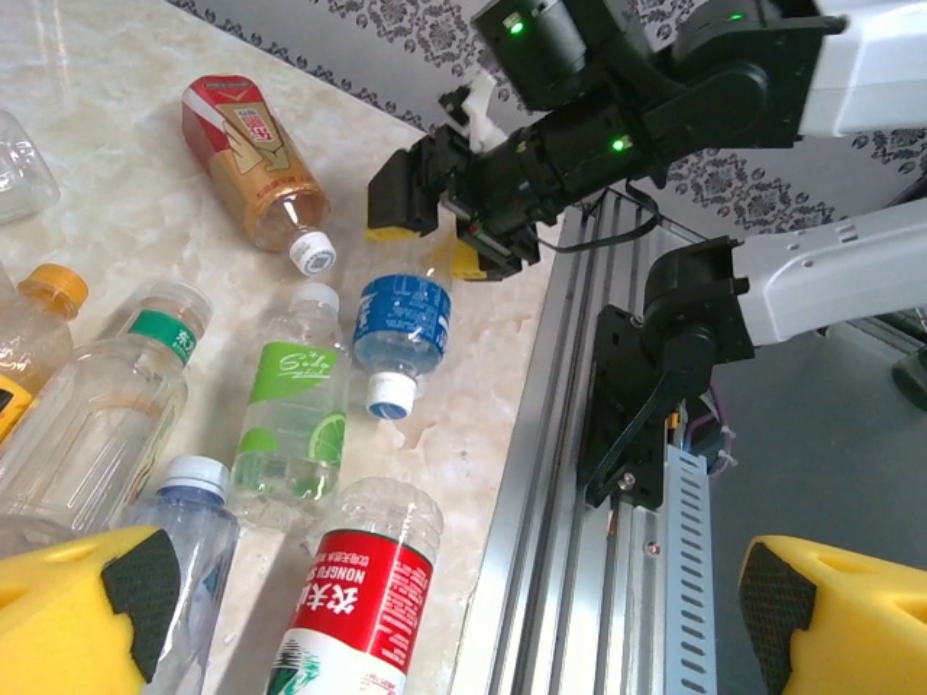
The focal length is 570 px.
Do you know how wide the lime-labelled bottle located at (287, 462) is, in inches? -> 2.1
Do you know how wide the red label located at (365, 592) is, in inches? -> 2.3
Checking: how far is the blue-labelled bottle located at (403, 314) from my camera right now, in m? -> 0.372
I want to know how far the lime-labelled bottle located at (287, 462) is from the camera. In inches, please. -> 11.7
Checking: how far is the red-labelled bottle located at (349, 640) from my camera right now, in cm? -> 25.2
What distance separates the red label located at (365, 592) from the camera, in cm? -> 26.7
